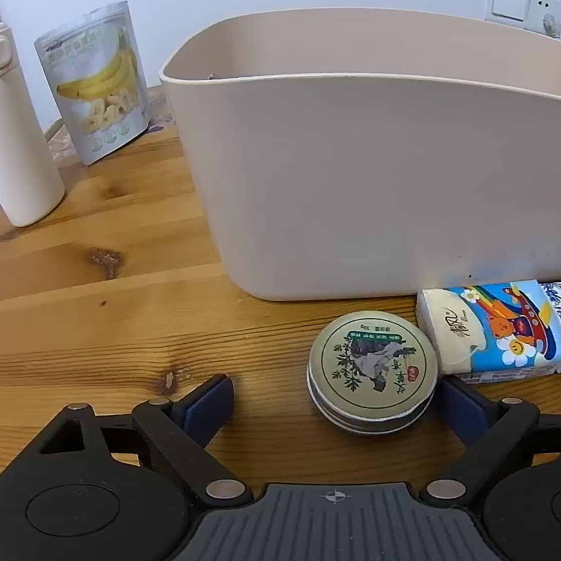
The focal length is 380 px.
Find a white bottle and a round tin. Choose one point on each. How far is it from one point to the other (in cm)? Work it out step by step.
White bottle: pixel (32, 164), depth ≈ 22.0 cm
Round tin: pixel (372, 368), depth ≈ 14.5 cm
Gap in the image plane ≈ 29.8 cm
Depth gap = 22.0 − 14.5 = 7.5 cm
Total distance = √(gap in the image plane² + depth gap²) = √(29.8² + 7.5²) = 30.7 cm
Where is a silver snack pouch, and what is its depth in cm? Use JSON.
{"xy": [91, 57], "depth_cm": 25.2}
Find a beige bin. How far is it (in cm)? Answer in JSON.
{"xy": [361, 150], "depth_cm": 10.9}
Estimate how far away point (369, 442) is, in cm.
14.5
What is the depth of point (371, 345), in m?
0.15
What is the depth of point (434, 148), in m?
0.11
